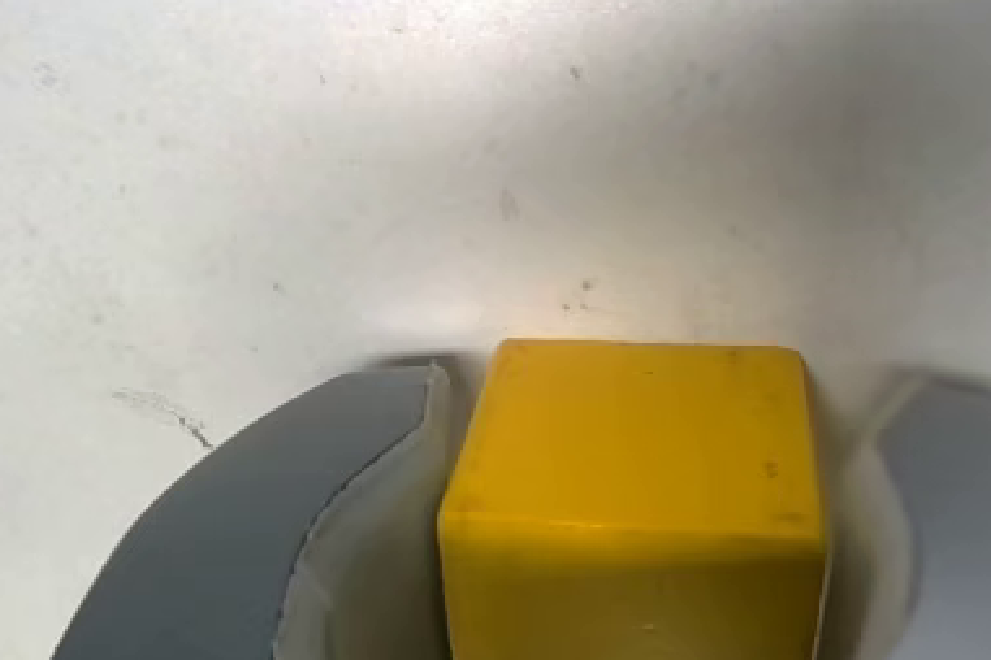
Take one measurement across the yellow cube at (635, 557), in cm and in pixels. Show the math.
True span ≈ 3.9 cm
Edge pixels: (440, 557), (825, 557)
Span in pixels = 825 - 440 = 385 px
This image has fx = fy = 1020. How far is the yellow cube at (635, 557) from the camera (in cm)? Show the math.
Distance from the camera = focal length * true span / span in pixels = 1020 * 3.9 / 385 = 10.3 cm
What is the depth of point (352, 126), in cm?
12.7
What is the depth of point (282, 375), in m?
0.151
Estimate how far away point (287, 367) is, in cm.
15.0
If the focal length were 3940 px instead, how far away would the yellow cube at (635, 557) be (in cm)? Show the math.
Distance from the camera = focal length * true span / span in pixels = 3940 * 3.9 / 385 = 39.9 cm
